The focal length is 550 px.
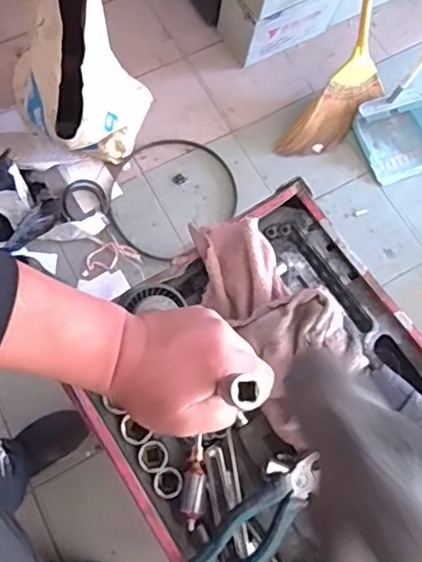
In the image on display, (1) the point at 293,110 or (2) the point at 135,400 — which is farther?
(1) the point at 293,110

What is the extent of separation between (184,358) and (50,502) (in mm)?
1176

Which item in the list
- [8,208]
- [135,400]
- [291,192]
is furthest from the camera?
[8,208]

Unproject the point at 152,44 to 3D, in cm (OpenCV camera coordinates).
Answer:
(-18.4, -74.4, 165.9)

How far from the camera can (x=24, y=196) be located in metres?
1.398

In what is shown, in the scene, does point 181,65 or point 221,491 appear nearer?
point 221,491

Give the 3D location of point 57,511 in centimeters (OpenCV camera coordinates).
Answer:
(-38.3, 56.3, 142.1)

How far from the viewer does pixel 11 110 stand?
153.2 cm

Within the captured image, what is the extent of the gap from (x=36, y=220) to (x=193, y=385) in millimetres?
1130

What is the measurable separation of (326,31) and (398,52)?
0.240m

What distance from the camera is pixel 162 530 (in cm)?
59.4

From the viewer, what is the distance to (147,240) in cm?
154.5

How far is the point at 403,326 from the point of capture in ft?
2.255

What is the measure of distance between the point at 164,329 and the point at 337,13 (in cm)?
156.4

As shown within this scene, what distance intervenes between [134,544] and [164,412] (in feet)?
3.565

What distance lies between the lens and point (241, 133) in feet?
5.353

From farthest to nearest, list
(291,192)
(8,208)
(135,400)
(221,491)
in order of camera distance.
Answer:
(8,208) → (291,192) → (221,491) → (135,400)

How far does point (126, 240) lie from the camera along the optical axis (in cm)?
153.0

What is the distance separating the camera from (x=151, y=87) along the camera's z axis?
5.376ft

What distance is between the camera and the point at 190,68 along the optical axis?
1674mm

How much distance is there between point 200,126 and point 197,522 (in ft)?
4.088

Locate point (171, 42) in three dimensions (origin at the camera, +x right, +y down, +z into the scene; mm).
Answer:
(-125, -760, 1681)
